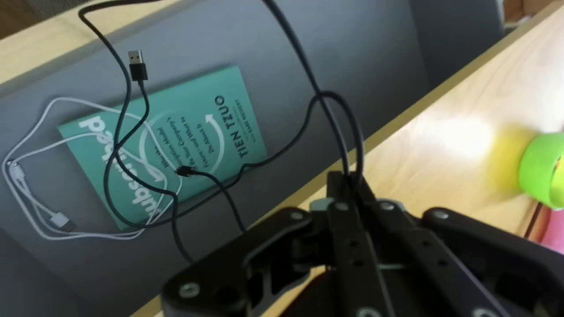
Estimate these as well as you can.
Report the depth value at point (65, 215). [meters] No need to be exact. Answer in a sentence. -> Point (65, 215) lies at roughly 0.42 meters from the camera.
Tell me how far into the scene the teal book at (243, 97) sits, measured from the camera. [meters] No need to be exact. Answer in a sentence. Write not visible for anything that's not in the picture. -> The depth of the teal book at (243, 97) is 0.47 meters.
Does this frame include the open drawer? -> Yes.
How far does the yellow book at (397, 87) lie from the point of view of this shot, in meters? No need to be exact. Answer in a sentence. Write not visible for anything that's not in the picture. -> not visible
